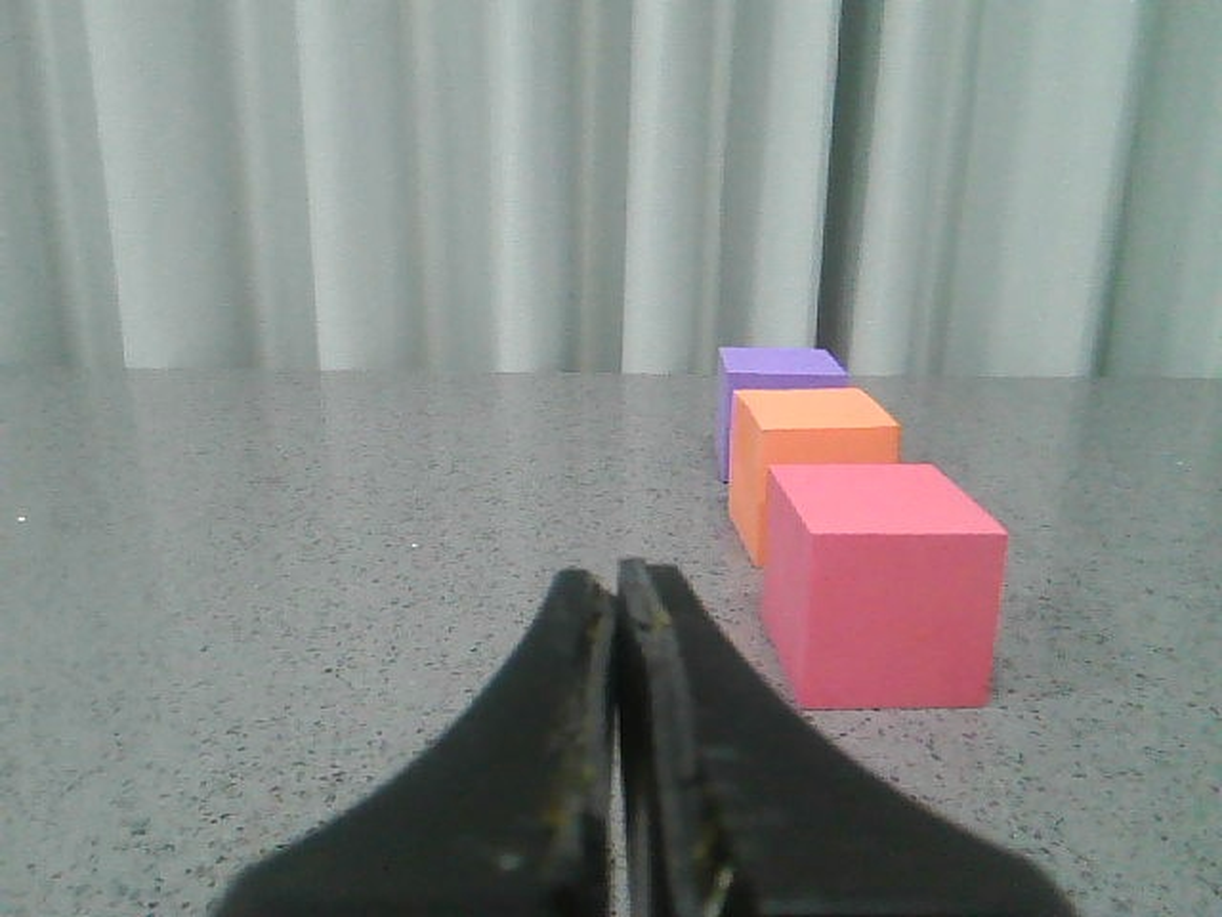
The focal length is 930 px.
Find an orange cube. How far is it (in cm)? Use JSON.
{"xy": [799, 425], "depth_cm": 38.1}
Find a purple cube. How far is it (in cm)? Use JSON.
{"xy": [745, 367], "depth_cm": 48.4}
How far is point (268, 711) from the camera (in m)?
0.293
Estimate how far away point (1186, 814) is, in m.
0.252
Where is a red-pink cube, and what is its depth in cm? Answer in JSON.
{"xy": [884, 572], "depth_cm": 28.4}
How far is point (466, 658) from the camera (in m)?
0.323
